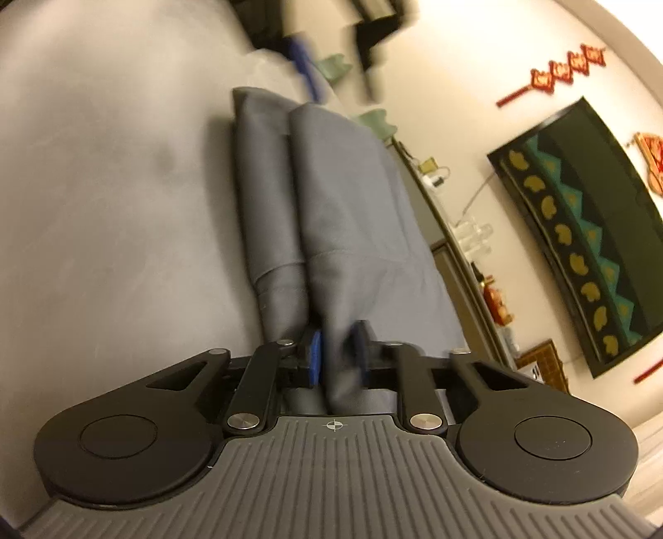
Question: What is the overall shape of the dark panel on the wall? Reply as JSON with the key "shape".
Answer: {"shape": "rectangular"}

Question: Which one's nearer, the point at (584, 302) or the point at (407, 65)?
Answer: point at (584, 302)

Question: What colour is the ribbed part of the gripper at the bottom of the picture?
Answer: The ribbed part is grey.

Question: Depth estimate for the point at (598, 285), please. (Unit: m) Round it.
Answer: 1.2

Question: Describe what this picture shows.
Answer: A black and grey gripper is close to a folded piece of grey-blue fabric on a pale surface, with a dark panel and red decorations on the wall behind.

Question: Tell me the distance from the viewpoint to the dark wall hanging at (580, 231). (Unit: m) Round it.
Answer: 1.2

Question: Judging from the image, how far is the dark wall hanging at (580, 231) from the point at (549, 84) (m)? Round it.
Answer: 1.0

